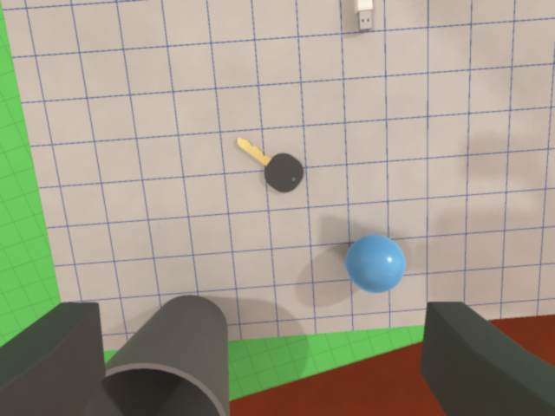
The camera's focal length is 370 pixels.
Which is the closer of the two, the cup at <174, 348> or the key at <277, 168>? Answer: The cup.
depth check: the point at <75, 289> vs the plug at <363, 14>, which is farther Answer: The point at <75, 289>.
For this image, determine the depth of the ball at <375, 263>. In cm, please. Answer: Around 25 centimetres.
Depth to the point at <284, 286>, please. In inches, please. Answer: Around 12 inches.
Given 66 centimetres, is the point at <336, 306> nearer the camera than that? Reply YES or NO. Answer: YES.
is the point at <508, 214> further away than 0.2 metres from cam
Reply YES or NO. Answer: YES.
